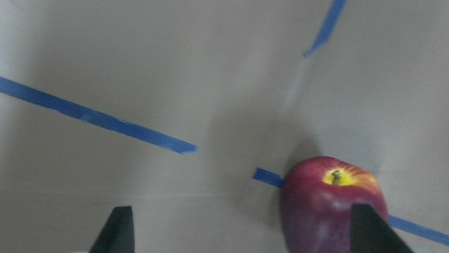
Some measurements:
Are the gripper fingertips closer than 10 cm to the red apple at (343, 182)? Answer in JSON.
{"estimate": false}
